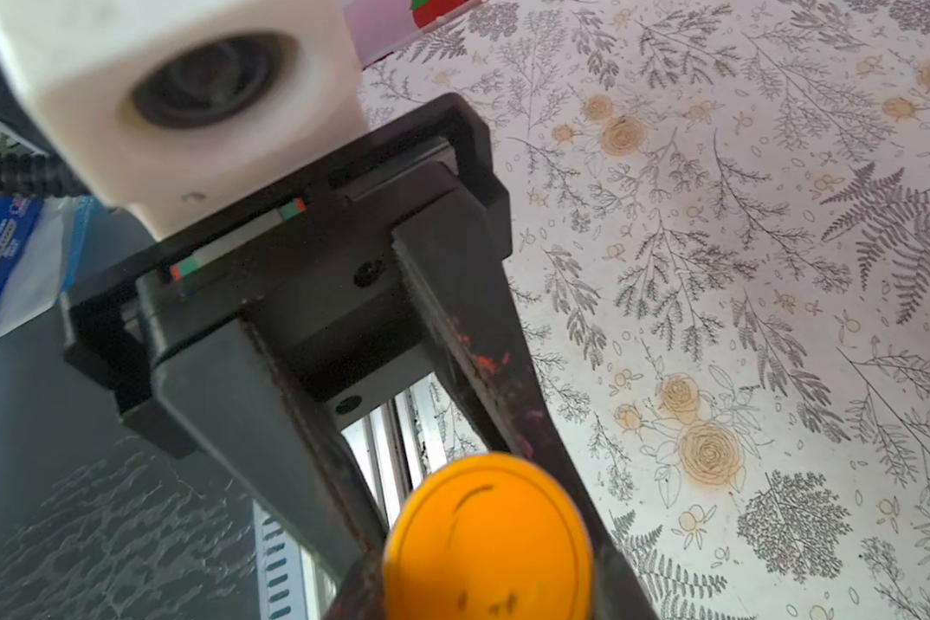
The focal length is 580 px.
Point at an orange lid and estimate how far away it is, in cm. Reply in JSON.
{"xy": [486, 548], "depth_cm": 8.7}
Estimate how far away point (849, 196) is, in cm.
43.3
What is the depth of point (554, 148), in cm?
54.2
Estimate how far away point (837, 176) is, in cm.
44.3
